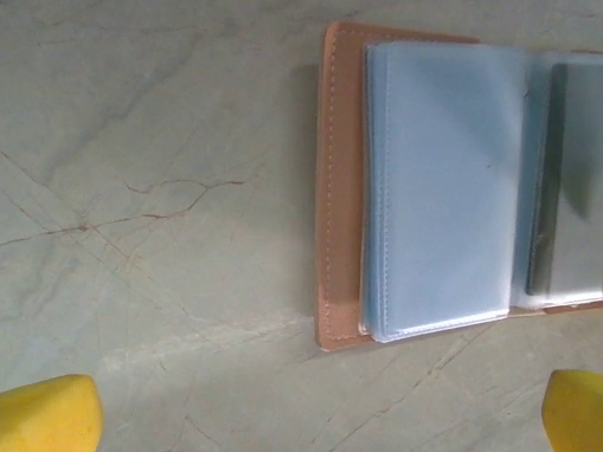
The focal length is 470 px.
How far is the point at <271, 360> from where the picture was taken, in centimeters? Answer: about 17.0 centimeters
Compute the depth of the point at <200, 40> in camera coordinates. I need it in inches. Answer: about 5.7 inches
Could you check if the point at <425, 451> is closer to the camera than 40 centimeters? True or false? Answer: true
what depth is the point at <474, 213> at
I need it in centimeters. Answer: about 15.7 centimeters
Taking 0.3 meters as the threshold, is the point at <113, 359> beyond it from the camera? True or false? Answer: false
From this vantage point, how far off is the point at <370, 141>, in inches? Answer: about 5.5 inches
